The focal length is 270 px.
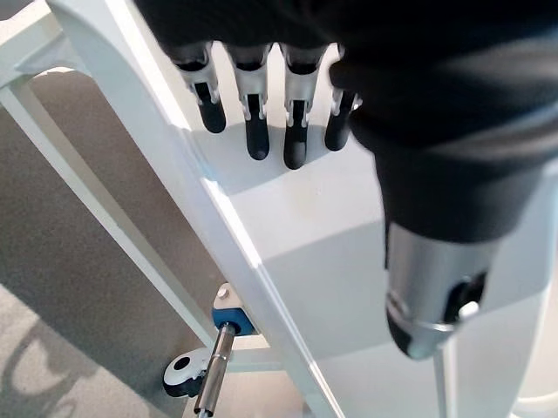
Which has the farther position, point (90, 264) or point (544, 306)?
point (90, 264)

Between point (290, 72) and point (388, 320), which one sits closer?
point (388, 320)

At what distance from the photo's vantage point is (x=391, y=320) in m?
0.085

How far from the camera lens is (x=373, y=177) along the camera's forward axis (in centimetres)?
18.0

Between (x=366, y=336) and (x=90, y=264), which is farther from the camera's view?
(x=90, y=264)

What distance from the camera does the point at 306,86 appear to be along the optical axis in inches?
5.53

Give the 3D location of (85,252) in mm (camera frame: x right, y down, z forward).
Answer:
(-371, 55, 509)

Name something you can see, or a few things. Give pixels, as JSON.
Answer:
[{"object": "small blue fitting", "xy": [229, 319]}, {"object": "bed caster", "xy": [184, 377]}]

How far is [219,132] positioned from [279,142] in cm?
3.9

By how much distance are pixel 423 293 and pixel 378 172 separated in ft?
0.111

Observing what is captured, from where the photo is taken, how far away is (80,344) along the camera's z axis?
478 mm

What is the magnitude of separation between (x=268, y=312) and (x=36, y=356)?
0.429 m

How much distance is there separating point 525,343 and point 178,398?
0.652m

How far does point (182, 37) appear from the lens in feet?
0.245

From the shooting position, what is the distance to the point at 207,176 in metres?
0.197

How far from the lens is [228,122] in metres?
0.178

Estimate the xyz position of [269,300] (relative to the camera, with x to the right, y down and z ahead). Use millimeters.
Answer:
(-14, 71, 252)

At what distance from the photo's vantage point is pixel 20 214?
437 millimetres
